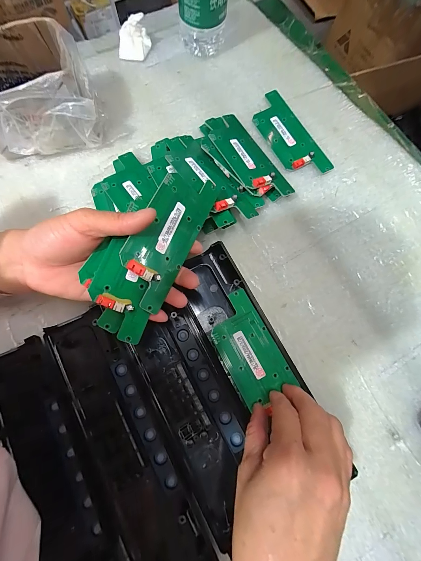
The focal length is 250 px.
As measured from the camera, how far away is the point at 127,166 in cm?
30.2

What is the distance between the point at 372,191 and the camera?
31.3 cm

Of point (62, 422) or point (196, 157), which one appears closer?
point (62, 422)

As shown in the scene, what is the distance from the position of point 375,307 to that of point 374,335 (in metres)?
0.03

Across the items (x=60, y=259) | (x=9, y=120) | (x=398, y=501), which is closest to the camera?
(x=60, y=259)

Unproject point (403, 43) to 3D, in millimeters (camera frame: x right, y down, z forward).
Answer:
(828, -1017, 1082)

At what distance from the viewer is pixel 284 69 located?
35.5 cm

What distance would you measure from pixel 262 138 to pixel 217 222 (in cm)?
15.3

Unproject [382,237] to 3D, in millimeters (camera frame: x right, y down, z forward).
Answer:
(204, -51, 299)

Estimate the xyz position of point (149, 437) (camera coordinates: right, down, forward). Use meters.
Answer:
(-0.058, 0.148, 0.237)

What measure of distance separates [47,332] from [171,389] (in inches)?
5.35

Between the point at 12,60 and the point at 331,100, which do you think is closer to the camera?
the point at 12,60

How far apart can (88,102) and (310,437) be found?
1.207 feet

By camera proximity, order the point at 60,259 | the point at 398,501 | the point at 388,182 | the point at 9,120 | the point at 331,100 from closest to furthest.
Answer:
the point at 60,259, the point at 398,501, the point at 9,120, the point at 388,182, the point at 331,100

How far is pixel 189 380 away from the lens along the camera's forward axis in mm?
252

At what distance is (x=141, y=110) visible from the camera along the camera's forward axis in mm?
336

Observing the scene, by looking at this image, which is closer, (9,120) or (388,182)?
(9,120)

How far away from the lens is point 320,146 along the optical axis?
0.33m

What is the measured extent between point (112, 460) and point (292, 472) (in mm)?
166

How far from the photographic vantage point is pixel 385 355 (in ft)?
0.87

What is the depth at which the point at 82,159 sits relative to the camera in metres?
0.32

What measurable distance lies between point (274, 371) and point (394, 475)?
5.72 inches

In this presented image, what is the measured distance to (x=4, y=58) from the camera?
28.1cm
